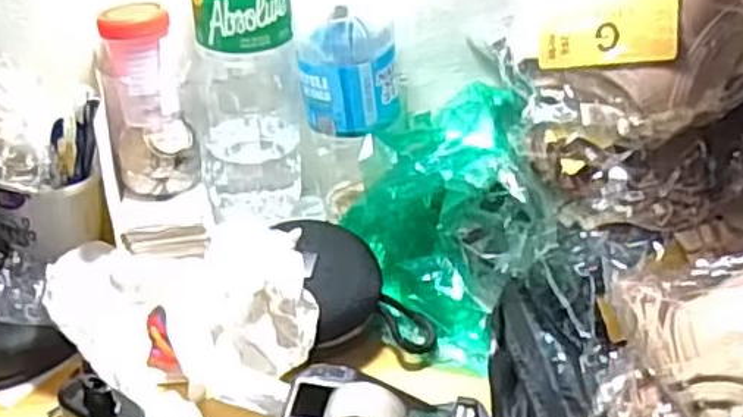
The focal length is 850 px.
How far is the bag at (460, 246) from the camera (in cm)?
54.8
